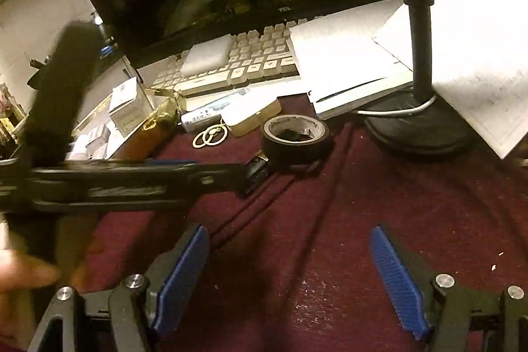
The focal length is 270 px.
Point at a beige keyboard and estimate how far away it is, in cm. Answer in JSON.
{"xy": [257, 56], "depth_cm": 34.7}
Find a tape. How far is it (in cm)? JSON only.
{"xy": [291, 139], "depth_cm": 22.5}
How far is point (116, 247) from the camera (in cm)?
21.1
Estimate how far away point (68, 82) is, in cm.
8.9
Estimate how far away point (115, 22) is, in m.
0.40
